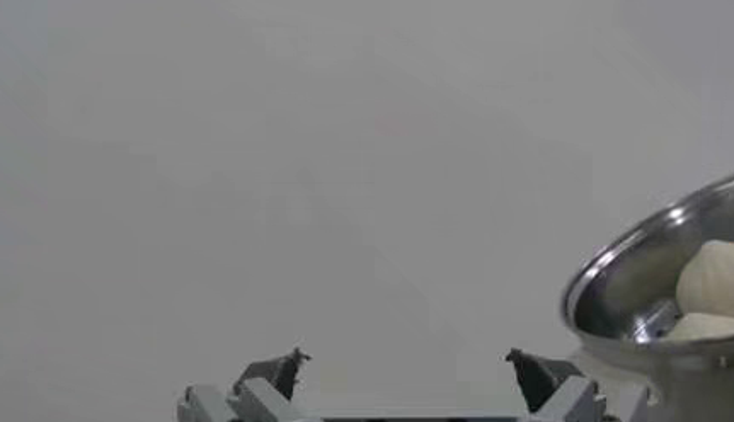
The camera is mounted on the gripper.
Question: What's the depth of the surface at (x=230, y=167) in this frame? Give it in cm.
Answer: It's roughly 60.1 centimetres from the lens.

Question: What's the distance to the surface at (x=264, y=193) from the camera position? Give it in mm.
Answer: Estimated at 604 millimetres.

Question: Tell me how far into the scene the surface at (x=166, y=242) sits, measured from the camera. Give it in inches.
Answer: Maybe 23.6 inches.

